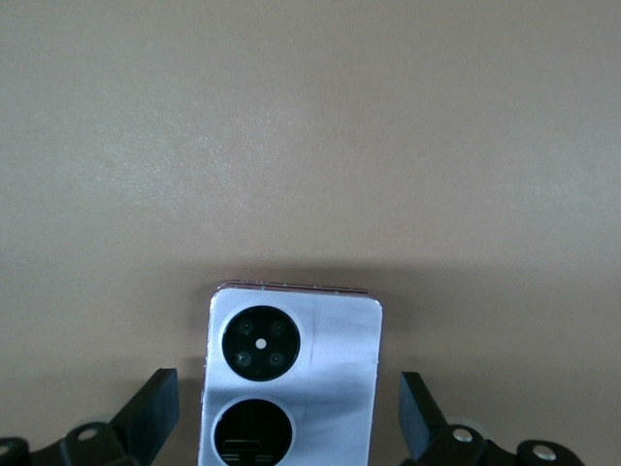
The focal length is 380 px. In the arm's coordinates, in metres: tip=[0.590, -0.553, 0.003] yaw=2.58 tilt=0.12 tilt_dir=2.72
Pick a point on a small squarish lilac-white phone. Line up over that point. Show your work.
Small squarish lilac-white phone: pixel (294, 349)
Going straight down, the gripper lands at: (289, 379)
Error right in the image: about 0.001 m
Error up in the image: about 0.019 m
Image right, in the arm's axes = (cos(yaw), sin(yaw)) = (cos(2.58), sin(2.58)) = (-0.846, 0.533)
Image up, in the arm's axes = (-sin(yaw), cos(yaw)) = (-0.533, -0.846)
Move = error right * image right + error up * image up = 0.001 * (-0.846, 0.533) + 0.019 * (-0.533, -0.846) = (-0.011, -0.016) m
Target = tip + move = (0.590, -0.553) + (-0.011, -0.016) = (0.579, -0.569) m
Length of the move = sqrt((-0.011)^2 + (-0.016)^2) = 0.019 m
Lined up already (within 0.02 m)? 0.019 < 0.02, so yes
